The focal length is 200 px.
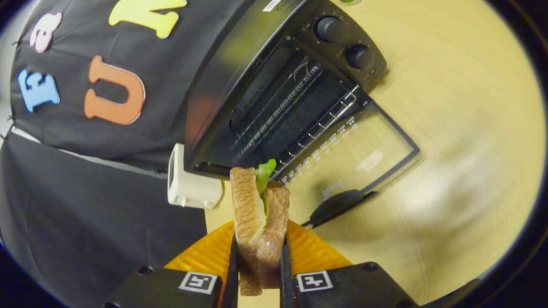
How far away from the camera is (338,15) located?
153 mm

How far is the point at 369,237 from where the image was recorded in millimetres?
215

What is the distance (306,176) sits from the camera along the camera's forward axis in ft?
1.079

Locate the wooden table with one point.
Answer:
(460, 105)

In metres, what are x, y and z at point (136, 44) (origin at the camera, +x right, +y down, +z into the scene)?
(-0.475, -0.439, 0.440)

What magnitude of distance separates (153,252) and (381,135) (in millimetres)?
910

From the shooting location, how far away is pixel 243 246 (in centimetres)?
10.5

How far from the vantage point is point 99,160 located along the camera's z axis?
68.6 centimetres

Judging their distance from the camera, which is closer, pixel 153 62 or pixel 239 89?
pixel 239 89

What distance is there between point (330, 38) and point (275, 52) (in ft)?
0.211

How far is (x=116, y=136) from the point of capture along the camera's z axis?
65.1 cm

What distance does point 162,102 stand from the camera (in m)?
0.626

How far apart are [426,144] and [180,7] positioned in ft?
2.524

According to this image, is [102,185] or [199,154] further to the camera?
[102,185]

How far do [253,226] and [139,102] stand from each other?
2.464ft

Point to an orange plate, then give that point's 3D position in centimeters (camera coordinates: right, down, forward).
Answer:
[312,253], at (2.3, 6.4, 9.4)

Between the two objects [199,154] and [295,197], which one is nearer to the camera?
[199,154]

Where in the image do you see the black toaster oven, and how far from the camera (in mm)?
[254, 64], 190 mm

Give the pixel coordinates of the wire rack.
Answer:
[289,112]

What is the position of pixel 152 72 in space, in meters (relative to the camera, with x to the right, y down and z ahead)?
(-0.432, -0.332, 0.537)

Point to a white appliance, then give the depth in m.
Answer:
(190, 188), 0.485 m

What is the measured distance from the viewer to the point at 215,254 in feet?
0.300
